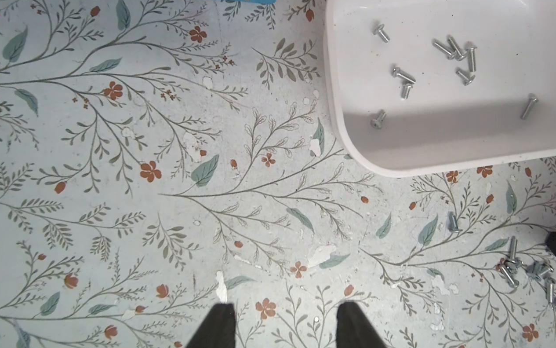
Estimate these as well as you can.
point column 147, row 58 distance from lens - 27.3 centimetres
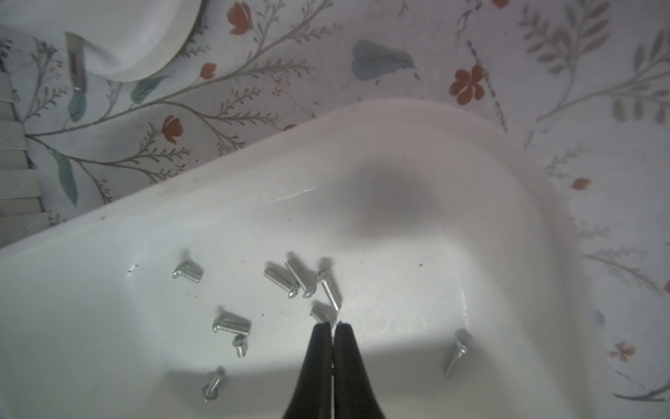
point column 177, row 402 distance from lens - 18.2 centimetres
